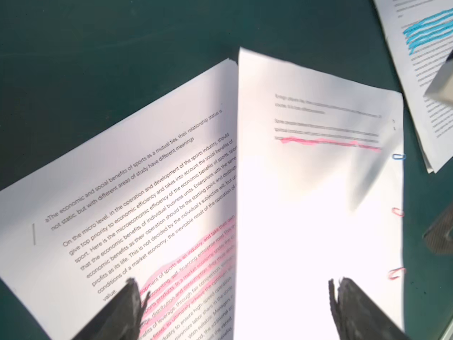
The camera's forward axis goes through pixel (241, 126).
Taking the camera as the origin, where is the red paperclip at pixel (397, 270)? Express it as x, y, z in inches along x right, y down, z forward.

[6.9, 5.0, 10.5]

